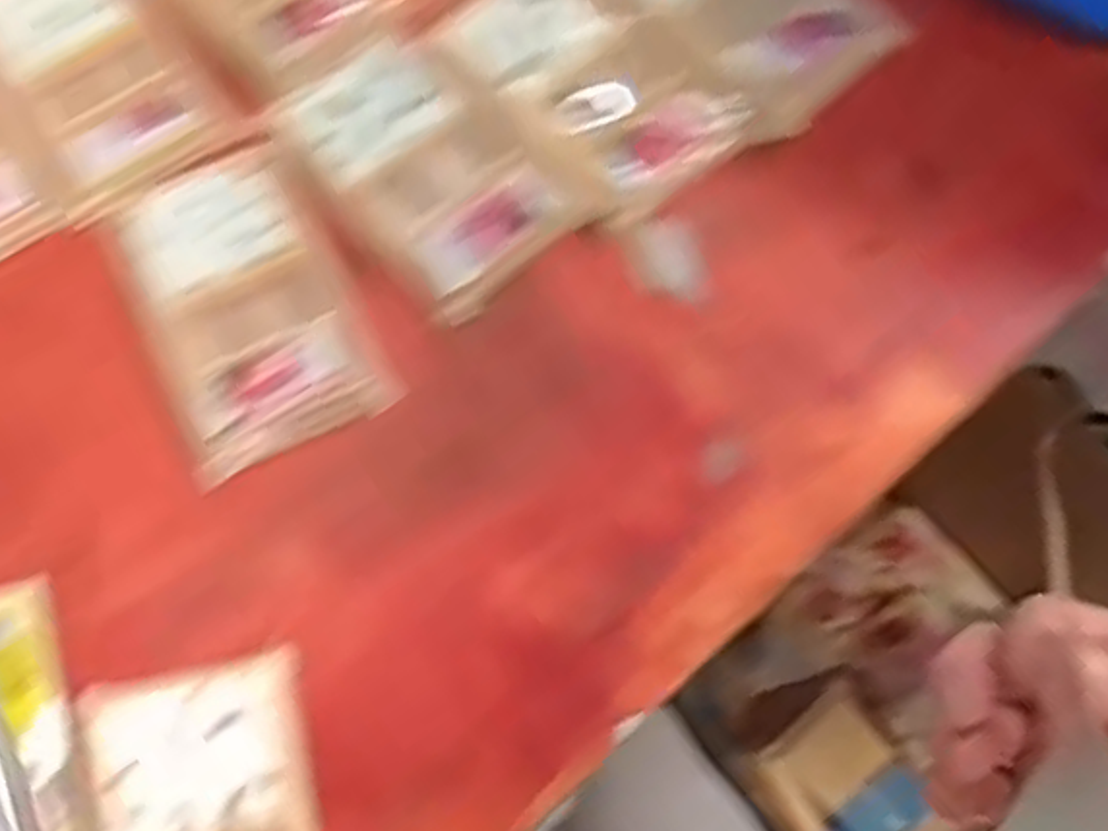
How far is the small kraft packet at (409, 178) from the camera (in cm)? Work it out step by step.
Endpoints: (324, 75), (518, 269)
Real size: about 11.8 cm
Apparent size = sqrt((518 - 324)^2 + (269 - 75)^2) = 274 px
Focal length: about 1170 px
Depth = focal length * real size / apparent size = 1170 * 11.8 / 274 = 50.4 cm
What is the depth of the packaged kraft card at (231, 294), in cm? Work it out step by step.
Endpoints: (183, 173), (303, 441)
Real size: about 12.1 cm
Apparent size = sqrt((303 - 183)^2 + (441 - 173)^2) = 294 px
Depth = focal length * real size / apparent size = 1170 * 12.1 / 294 = 48.2 cm
